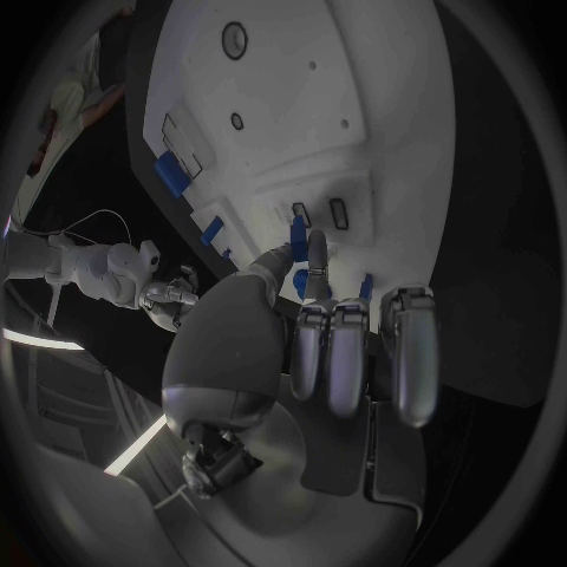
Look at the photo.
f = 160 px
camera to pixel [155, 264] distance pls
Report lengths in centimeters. 26.8 centimeters
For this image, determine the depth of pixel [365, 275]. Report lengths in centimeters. 15.7 centimeters
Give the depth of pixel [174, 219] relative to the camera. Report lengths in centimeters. 46.1 centimeters
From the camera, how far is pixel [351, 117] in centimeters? 6.2 centimeters
